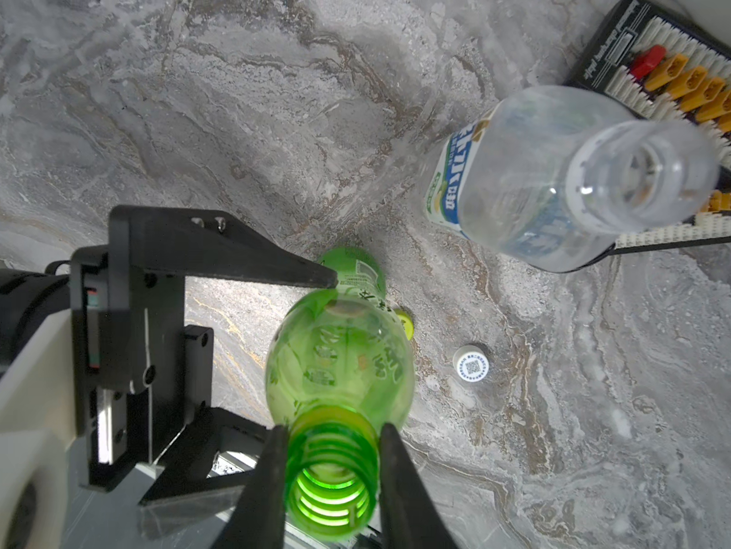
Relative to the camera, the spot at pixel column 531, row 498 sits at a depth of 0.347 metres.
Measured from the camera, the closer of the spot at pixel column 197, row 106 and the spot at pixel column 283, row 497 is the spot at pixel column 283, row 497.
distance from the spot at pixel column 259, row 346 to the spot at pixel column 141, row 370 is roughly 0.193 metres
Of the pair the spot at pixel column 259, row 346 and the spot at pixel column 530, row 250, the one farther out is the spot at pixel column 259, row 346.
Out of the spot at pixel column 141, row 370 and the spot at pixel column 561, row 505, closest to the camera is the spot at pixel column 141, row 370.
